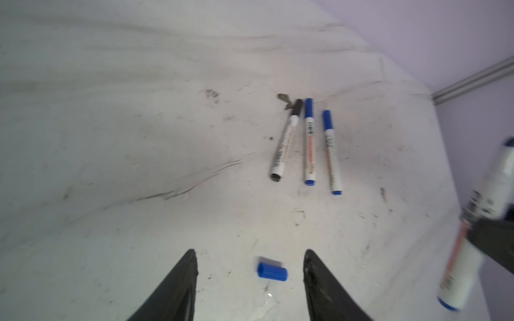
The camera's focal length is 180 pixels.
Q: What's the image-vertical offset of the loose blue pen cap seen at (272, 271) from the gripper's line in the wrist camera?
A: 109 mm down in the tool frame.
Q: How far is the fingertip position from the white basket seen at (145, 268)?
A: I can't spot any white basket.
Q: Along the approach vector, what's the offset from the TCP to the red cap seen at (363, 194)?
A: I can't find the red cap in this picture.
